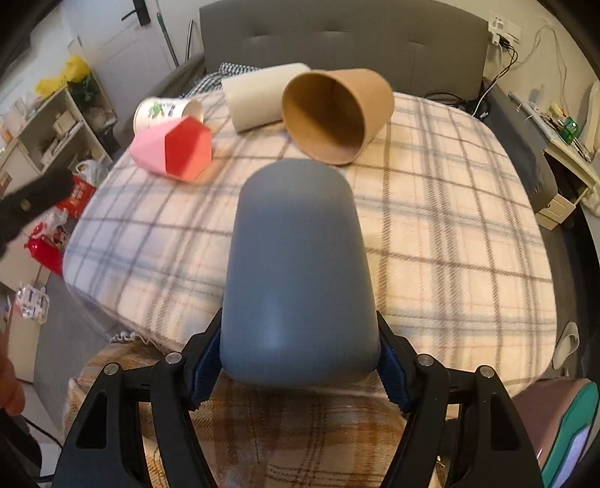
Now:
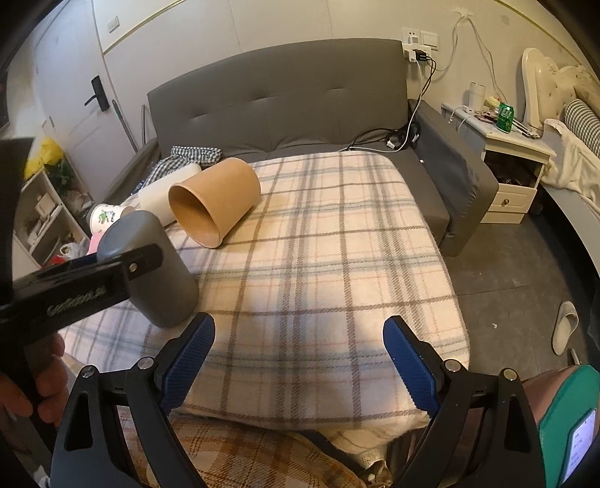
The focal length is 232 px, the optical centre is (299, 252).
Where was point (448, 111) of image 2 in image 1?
[515, 101]
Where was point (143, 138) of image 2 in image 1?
[186, 53]
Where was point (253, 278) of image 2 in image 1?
[397, 213]
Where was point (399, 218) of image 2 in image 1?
[513, 192]
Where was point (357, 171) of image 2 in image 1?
[469, 131]
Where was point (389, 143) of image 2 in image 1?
hidden
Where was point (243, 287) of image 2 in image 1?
[387, 221]
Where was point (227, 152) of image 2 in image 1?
hidden
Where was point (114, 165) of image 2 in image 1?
[148, 81]
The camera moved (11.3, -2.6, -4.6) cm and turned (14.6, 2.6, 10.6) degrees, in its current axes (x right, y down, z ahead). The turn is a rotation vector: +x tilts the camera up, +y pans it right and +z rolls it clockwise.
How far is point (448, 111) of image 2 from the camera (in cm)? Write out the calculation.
Match in image 1: (515, 101)
Lens distortion: too large to triangulate
Estimated depth ≈ 73.3 cm
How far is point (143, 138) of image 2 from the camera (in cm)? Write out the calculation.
Match in image 1: (186, 53)
Lens distortion: too large to triangulate
Estimated depth ≈ 93.8 cm
